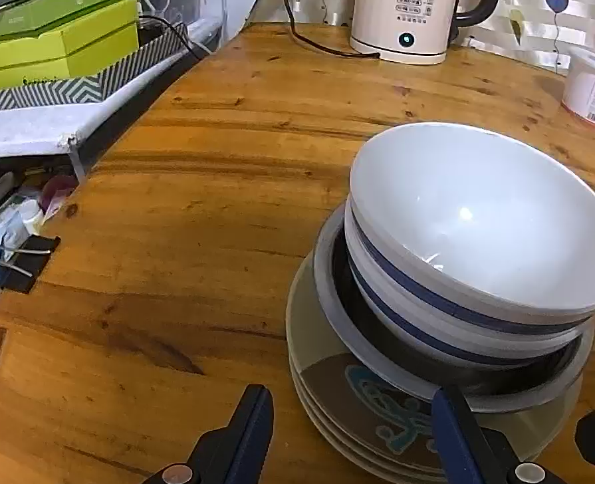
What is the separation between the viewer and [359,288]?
0.14m

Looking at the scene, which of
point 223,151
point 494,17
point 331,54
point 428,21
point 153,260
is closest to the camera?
point 153,260

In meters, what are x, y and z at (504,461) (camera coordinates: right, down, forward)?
(0.045, 0.048, 0.072)

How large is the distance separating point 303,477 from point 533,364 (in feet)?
0.36

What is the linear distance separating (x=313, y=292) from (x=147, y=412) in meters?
0.10

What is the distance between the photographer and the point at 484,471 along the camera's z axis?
2.73 inches

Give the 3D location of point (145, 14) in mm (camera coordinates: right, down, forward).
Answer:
(-253, -369, 555)

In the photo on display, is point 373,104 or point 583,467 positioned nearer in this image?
point 583,467

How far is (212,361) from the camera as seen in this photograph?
0.20 meters

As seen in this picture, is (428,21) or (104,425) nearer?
(104,425)

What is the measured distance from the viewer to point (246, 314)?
22.3 centimetres

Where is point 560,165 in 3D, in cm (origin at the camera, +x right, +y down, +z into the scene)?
(12.0, -3.9, 16.0)

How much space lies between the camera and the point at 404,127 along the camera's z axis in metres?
0.17

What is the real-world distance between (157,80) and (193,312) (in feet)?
1.49

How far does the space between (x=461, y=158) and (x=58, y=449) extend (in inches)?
9.57

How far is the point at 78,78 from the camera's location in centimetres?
41.9

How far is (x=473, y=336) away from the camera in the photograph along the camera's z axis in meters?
0.11

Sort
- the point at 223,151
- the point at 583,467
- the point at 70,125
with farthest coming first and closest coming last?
the point at 70,125 > the point at 223,151 > the point at 583,467

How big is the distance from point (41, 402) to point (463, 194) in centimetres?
24.2

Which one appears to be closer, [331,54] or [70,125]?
[70,125]

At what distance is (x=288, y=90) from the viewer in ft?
1.42

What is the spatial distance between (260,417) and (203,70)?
18.95 inches

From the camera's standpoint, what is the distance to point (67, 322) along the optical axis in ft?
0.72
